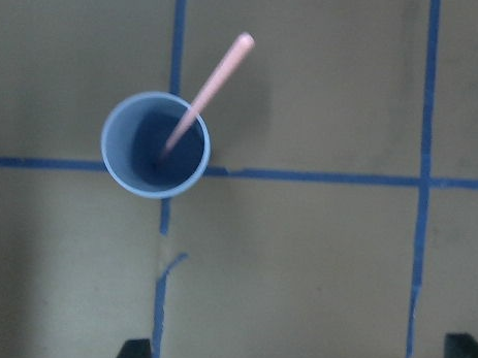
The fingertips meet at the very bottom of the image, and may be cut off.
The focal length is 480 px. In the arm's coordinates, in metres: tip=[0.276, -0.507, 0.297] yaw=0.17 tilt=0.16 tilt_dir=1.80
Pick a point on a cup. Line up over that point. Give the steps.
Cup: at (140, 122)
Spot straight below the gripper: (276, 254)
Gap right in the picture ≈ -0.117 m
Gap up in the picture ≈ 0.121 m
Picture right, in the arm's axes = (cos(yaw), sin(yaw)) = (cos(0.17), sin(0.17)) = (0.986, 0.169)
Picture up, in the arm's axes = (-sin(yaw), cos(yaw)) = (-0.169, 0.986)
Move = gap right × picture right + gap up × picture up = -0.117 × (0.986, 0.169) + 0.121 × (-0.169, 0.986) = (-0.136, 0.100) m
Goal = tip + move = (0.276, -0.507) + (-0.136, 0.100) = (0.140, -0.407) m
Length of the move = √((-0.136)² + 0.100²) = 0.169 m
Lined up before moving (within 0.02 m)? 0.169 ≥ 0.02, so no
